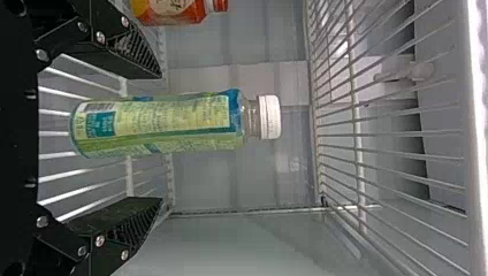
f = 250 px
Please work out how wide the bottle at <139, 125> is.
1.9in
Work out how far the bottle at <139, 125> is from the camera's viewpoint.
It's 8.1in away.
